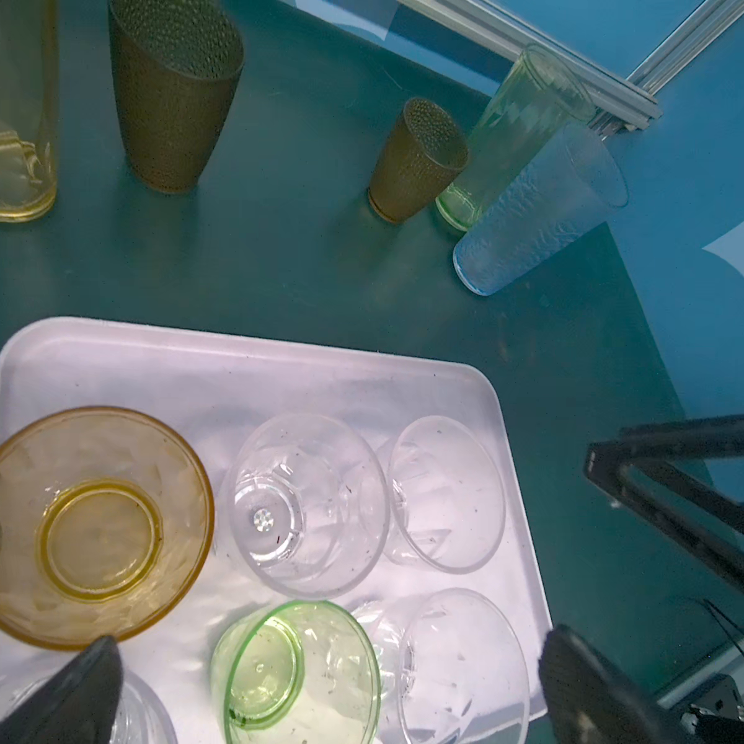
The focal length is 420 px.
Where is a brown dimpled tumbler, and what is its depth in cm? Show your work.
Position in the image: (174, 39)
Edge pixels: (115, 96), (233, 96)
Span in pixels = 233 - 115 = 118 px
True span ~ 7.1 cm
Depth = focal length * true span / span in pixels = 420 * 7.1 / 118 = 25.3 cm
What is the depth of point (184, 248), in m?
0.30
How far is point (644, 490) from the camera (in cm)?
16.3
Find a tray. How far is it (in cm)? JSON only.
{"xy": [211, 383], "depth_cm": 27.5}
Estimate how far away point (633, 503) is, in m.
0.17
